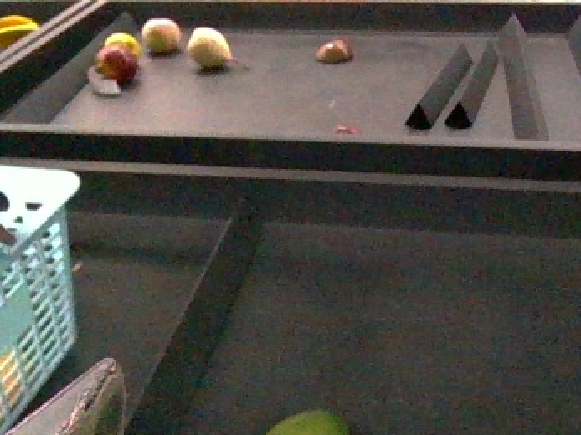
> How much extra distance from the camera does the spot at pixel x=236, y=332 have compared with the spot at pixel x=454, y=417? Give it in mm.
121 millimeters
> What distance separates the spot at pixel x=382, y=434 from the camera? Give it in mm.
597 millimeters
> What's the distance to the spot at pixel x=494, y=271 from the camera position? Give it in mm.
799 millimeters
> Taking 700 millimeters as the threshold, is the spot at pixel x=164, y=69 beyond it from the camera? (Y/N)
Y
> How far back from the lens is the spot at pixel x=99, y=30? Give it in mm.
1657 millimeters
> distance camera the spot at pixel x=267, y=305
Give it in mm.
768 millimeters
